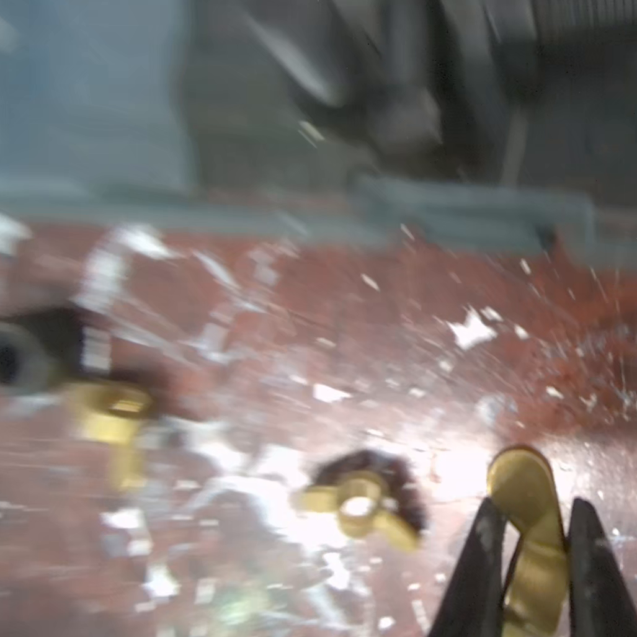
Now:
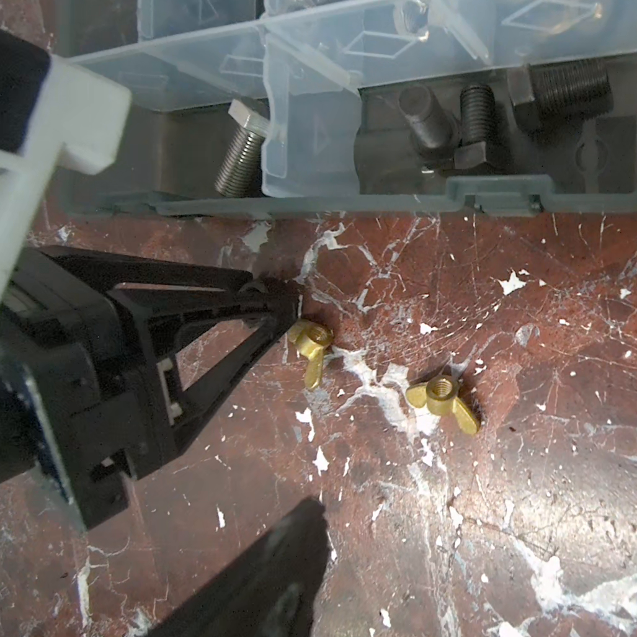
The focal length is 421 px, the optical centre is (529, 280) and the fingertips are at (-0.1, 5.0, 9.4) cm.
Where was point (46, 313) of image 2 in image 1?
out of view
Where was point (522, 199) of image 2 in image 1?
[524, 233]
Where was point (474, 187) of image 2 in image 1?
[428, 207]
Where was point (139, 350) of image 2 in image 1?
out of view
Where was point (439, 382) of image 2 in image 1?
[359, 484]
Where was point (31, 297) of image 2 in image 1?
out of view
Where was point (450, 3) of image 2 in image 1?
out of view
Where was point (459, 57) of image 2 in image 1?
out of view
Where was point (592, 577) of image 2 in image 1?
out of view
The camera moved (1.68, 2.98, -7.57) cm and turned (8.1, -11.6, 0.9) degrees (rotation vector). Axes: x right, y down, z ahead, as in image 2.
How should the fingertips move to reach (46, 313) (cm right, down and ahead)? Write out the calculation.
In image 1: out of view, so can't triangulate
Estimated depth ~ 13.7 cm
Right of the camera = (x - centre x) * depth / focal length = (46 - 529) * 13.7 / 421 = -15.7 cm
Down from the camera = (y - centre y) * depth / focal length = (313 - 280) * 13.7 / 421 = 1.1 cm
Offset = (right, down, depth) - fingertips = (-15.7, 1.1, 13.7) - (-0.1, 5.0, 9.4) = (-15.6, -3.9, 4.3) cm
Would closing now pinch that exact spot? no
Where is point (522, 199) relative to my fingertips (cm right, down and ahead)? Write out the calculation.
In image 1: (524, 233)
Lens distortion: small
Without the rotation = (524, 233) rotated by (-8.1, 11.6, -0.9) degrees = (610, 292)
Disparity in y = 292 - 199 = 93 px
Pixels from centre = 292 - 280 = 12 px
Depth = (focal length * move down - pixels from centre * move ahead) / disparity = (421 * 2.98 - 12 * (-7.57)) / 93 = (1254.58 - (-90.84)) / 93 = 1345.42 / 93 = 14.5 cm
Right of the camera ~ -0.2 cm
Down from the camera ~ -2.6 cm
Offset = (right, down, depth) - fingertips = (-0.2, -2.6, 14.5) - (-0.1, 5.0, 9.4) = (-0.1, -7.6, 5.1) cm
Would closing now pinch that exact spot? no
